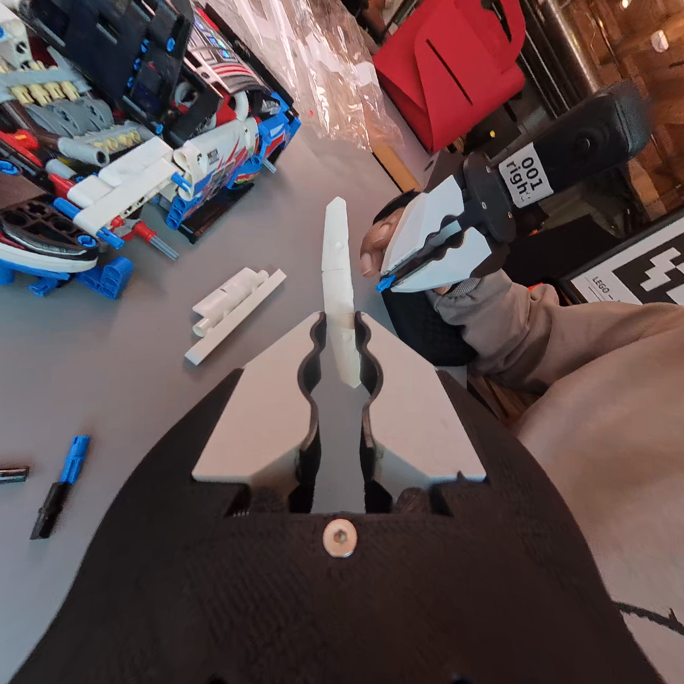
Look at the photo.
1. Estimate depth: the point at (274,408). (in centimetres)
8.1 centimetres.
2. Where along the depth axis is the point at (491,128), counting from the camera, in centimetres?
423.6 centimetres.
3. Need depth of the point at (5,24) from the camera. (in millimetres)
116 millimetres.
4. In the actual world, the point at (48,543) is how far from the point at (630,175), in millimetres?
7395 millimetres.
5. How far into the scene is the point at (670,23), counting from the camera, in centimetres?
358.8 centimetres.
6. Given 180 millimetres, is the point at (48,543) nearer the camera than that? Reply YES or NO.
YES.
